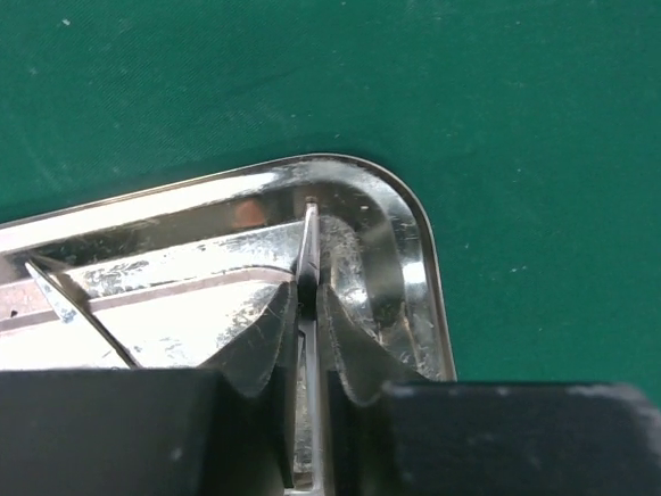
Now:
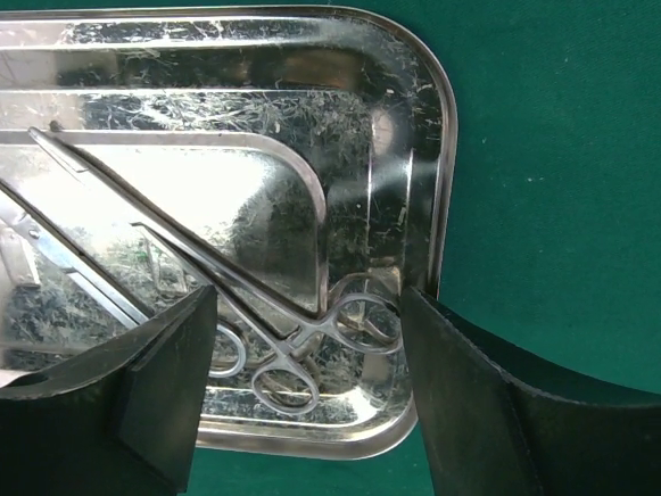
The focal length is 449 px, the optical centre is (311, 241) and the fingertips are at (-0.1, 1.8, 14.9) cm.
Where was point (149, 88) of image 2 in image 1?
[155, 250]
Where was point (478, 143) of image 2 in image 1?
[462, 249]
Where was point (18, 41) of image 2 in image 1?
[36, 238]
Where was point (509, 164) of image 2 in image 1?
[493, 261]
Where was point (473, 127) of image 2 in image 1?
[455, 236]
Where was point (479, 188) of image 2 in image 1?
[473, 285]
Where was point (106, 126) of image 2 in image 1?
[121, 290]
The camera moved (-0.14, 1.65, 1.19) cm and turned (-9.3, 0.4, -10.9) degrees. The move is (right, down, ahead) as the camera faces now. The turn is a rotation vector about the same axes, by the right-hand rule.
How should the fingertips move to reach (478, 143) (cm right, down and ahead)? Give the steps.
Match in image 1: (462, 249)
Lens distortion: small
Without the rotation = (462, 249) rotated by (9.3, -0.4, 10.9) degrees = (462, 205)
Disparity in y = 205 − 143 = 62 px
Pixels from centre = 205 − 241 = -36 px
Depth = (focal length × move down − pixels from centre × move ahead) ÷ disparity = (449 × 1.65 − (-36) × 1.19) ÷ 62 = (740.85 − (-42.84)) ÷ 62 = 783.69 ÷ 62 = 12.6 cm
Right of the camera = (x − centre x) × depth ÷ focal length = (478 − 311) × 12.6 ÷ 449 = 4.7 cm
Down from the camera = (y − centre y) × depth ÷ focal length = (143 − 241) × 12.6 ÷ 449 = -2.8 cm
Offset = (right, down, depth) − fingertips = (4.7, -2.8, 12.6) − (-0.1, 1.8, 14.9) = (4.8, -4.6, -2.3) cm
If I closed now, would that point be between the fingertips? no
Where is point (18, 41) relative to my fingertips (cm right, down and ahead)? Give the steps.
Match in image 1: (36, 238)
Lens distortion: small
Without the rotation = (36, 238) rotated by (9.3, -0.4, 10.9) degrees = (38, 110)
Disparity in y = 110 − 41 = 69 px
Pixels from centre = 110 − 241 = -131 px
Depth = (focal length × move down − pixels from centre × move ahead) ÷ disparity = (449 × 1.65 − (-131) × 1.19) ÷ 69 = (740.85 − (-155.89)) ÷ 69 = 896.74 ÷ 69 = 13.0 cm
Right of the camera ≈ -8.6 cm
Down from the camera ≈ -5.9 cm
Offset = (right, down, depth) − fingertips = (-8.6, -5.9, 13.0) − (-0.1, 1.8, 14.9) = (-8.5, -7.7, -1.9) cm
If I closed now, would that point be between the fingertips? no
